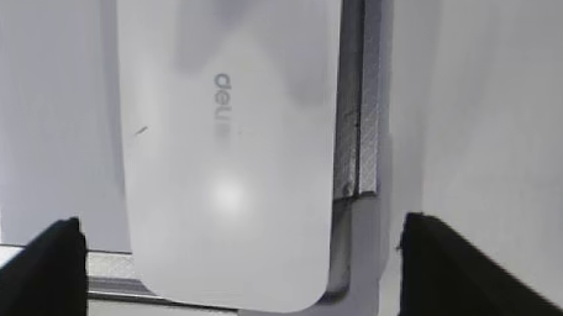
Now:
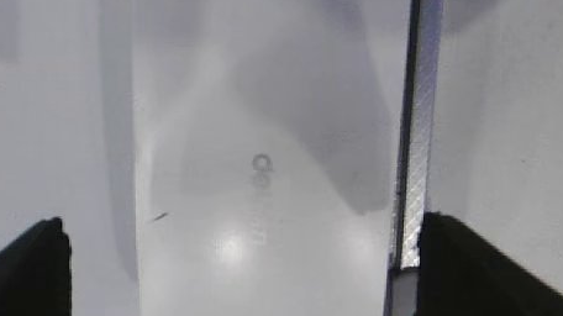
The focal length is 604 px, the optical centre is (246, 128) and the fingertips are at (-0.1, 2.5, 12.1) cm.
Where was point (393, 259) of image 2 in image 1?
[351, 185]
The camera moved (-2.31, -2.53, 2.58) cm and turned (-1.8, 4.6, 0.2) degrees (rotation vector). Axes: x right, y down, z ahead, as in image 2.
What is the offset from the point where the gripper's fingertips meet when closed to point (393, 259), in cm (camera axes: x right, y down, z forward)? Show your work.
Same point in image 1: (351, 185)
Lens distortion: small
Corrected for the turn = (351, 185) rotated by (1.8, -4.6, -0.2) degrees = (302, 165)
Disparity in y = 165 - 259 = -94 px
Pixels from centre = 165 - 128 = 37 px
Depth = (focal length * move down - pixels from centre * move ahead) / disparity = (604 * (-2.53) - 37 * 2.58) / (-94) = (-1528.12 - 95.46) / (-94) = -1623.58 / (-94) = 17.3 cm
Right of the camera = (x - centre x) * depth / focal length = (393 - 246) * 17.3 / 604 = 4.2 cm
Down from the camera = (y - centre y) * depth / focal length = (259 - 128) * 17.3 / 604 = 3.8 cm
Offset = (right, down, depth) - fingertips = (4.2, 3.8, 17.3) - (-0.1, 2.5, 12.1) = (4.3, 1.3, 5.2) cm
Between the fingers? no
